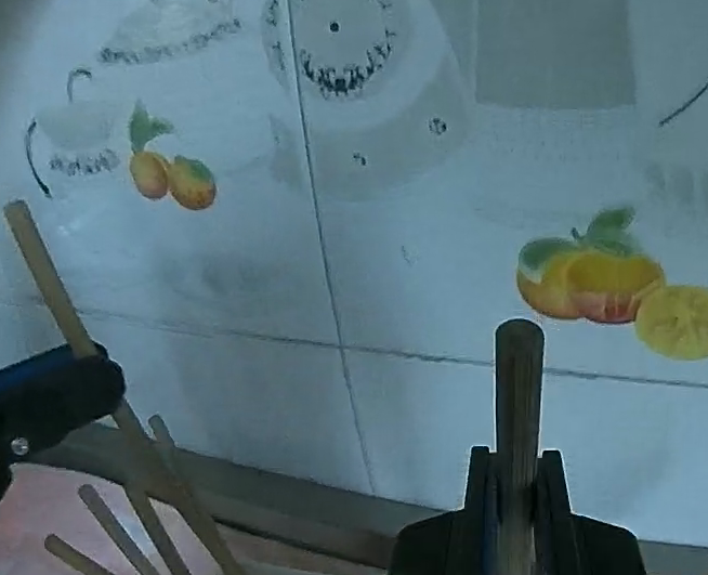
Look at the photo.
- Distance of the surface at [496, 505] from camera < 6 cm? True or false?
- false
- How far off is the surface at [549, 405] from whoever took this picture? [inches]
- approximately 12.3 in
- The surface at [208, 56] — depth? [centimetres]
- approximately 31.5 cm
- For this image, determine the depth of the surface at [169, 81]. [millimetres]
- approximately 333 mm
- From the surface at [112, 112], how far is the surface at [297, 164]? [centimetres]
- approximately 13.0 cm
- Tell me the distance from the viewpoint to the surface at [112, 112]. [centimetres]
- approximately 36.2 cm
